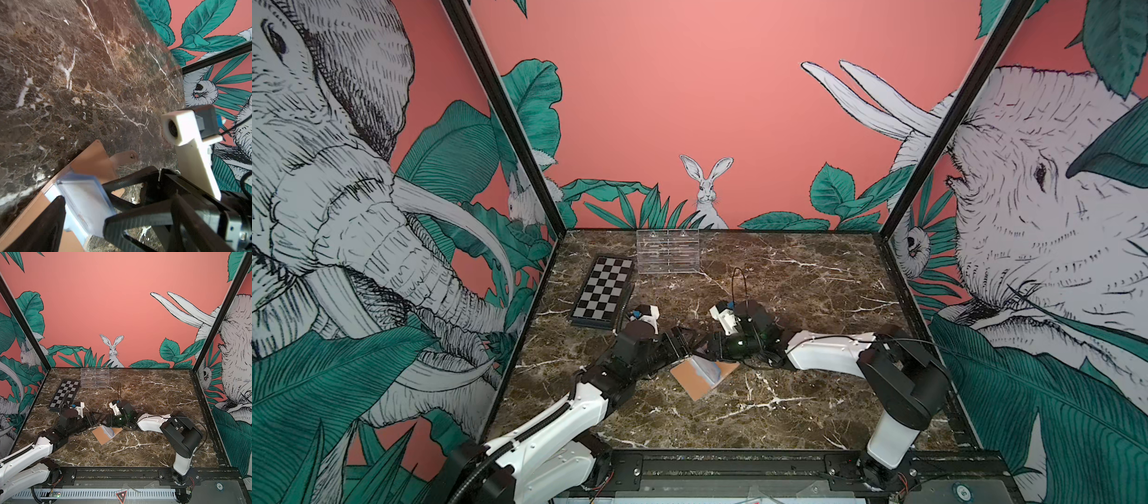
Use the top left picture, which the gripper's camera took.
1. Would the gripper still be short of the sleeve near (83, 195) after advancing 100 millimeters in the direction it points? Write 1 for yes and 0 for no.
0
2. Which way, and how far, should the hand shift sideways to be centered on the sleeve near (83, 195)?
Left 37 millimeters
